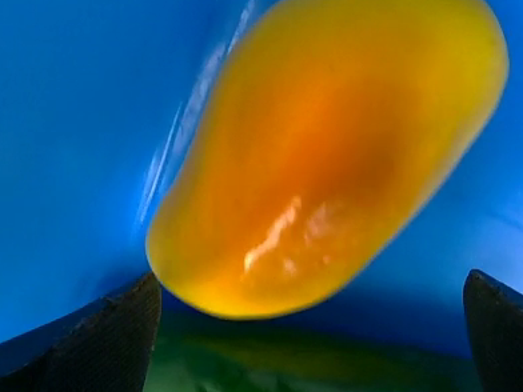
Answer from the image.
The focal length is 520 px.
Counting only the direction the gripper points, the yellow-orange food near (332, 131) is ahead of the jaw tips by 1.3 cm.
The side-to-side move that centers the gripper on the yellow-orange food near (332, 131) is 0.6 cm to the right.
